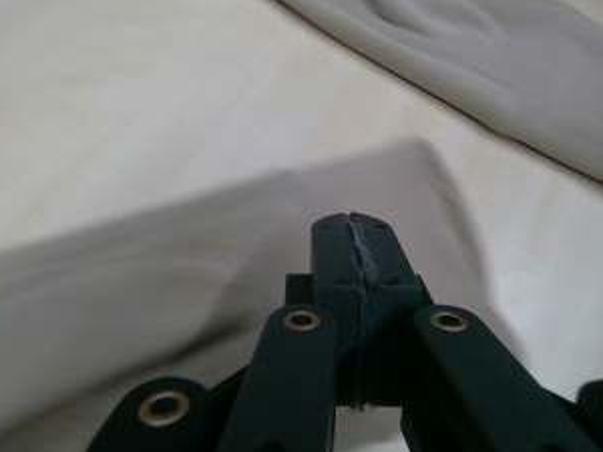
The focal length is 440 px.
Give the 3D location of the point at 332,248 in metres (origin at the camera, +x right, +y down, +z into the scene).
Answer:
(0.007, 0.005, 0.091)

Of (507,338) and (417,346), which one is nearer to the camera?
(417,346)

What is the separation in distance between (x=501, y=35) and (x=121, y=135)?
0.576 feet

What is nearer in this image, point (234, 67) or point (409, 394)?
point (409, 394)

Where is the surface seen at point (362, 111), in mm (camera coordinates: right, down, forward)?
(25, -47, 178)

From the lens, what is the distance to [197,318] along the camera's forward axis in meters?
0.121

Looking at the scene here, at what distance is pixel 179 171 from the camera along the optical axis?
6.13 inches

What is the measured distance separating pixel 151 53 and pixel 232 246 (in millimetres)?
93

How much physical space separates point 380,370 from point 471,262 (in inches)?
3.50

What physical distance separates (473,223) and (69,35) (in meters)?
0.175

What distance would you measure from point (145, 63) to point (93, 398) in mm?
128

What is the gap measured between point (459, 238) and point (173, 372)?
0.350ft

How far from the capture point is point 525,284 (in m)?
0.154

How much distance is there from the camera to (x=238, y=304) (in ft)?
0.419

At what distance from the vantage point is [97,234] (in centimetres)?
14.2

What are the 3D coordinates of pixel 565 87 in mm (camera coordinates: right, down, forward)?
(123, -64, 198)

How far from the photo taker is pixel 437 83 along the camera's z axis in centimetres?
18.0

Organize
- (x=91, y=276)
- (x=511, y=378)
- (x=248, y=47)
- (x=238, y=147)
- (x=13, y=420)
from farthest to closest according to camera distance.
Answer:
1. (x=248, y=47)
2. (x=238, y=147)
3. (x=91, y=276)
4. (x=13, y=420)
5. (x=511, y=378)

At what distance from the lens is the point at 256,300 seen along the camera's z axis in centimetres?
13.0

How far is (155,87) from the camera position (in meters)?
0.170

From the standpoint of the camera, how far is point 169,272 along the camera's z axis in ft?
0.421

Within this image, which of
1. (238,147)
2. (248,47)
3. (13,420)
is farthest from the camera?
(248,47)

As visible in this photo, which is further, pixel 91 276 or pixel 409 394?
pixel 91 276
